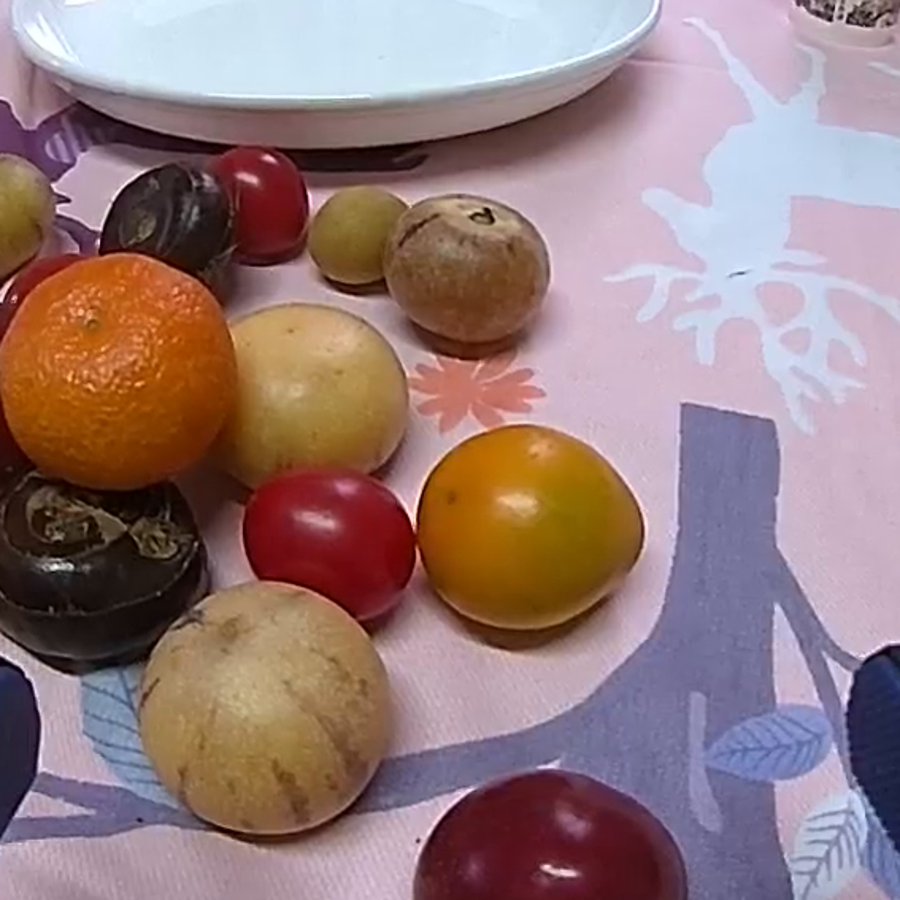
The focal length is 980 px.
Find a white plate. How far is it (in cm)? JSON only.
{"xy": [286, 15], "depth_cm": 39.0}
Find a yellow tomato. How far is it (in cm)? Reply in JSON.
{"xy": [524, 523], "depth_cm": 16.9}
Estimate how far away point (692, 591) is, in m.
0.192
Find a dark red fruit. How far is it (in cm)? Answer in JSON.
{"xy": [551, 896], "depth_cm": 11.6}
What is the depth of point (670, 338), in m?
0.249
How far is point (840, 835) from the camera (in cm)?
15.1
